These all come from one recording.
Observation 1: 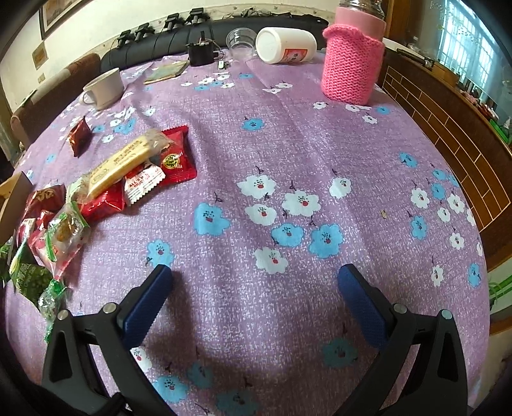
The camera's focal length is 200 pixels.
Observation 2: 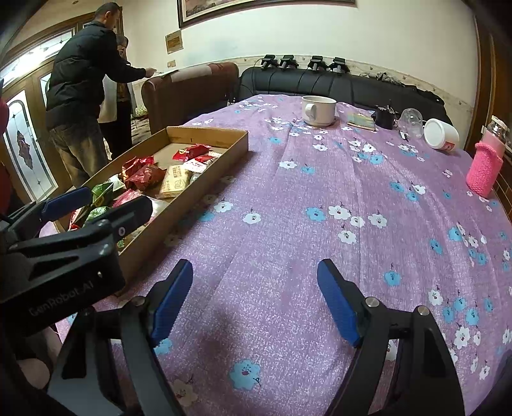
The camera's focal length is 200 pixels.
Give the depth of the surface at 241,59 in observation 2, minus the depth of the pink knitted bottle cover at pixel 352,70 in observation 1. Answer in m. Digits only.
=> 1.321
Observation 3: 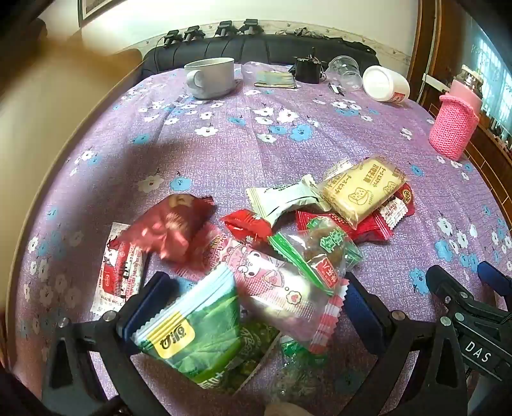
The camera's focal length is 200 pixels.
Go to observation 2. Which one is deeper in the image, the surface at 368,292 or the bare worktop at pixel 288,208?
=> bare worktop at pixel 288,208
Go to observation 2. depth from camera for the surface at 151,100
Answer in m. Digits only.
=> 1.063
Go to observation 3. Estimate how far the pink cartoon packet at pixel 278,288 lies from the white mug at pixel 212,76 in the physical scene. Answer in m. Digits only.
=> 0.302
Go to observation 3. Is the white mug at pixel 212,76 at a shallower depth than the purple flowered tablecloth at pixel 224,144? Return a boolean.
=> false
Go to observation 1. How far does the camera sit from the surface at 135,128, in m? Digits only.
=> 0.194
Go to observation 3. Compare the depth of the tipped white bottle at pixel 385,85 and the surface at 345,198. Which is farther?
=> tipped white bottle at pixel 385,85
